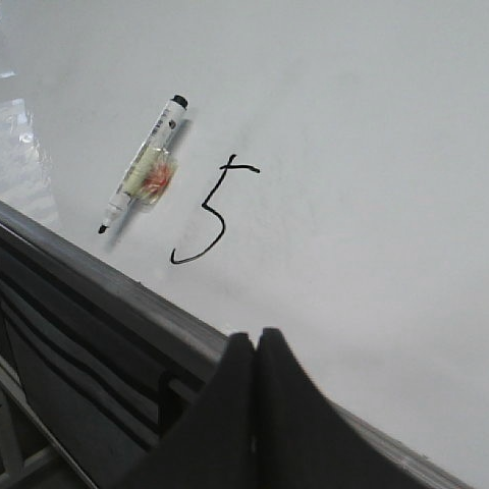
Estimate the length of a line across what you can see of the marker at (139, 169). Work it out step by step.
Actual size ≈ 13.6 cm
Endpoints: (102, 232), (182, 98)
Size in pixels = √((182 - 102)² + (232 - 98)²) = 156 px
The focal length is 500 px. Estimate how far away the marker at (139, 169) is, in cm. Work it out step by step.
Distance = focal length × actual size / size in pixels = 500 × 13.6 / 156 = 43.6 cm
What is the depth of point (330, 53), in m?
0.38
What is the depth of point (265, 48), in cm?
41.7
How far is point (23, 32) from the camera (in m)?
0.69
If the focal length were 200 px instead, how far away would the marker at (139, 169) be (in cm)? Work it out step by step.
Distance = focal length × actual size / size in pixels = 200 × 13.6 / 156 = 17.4 cm
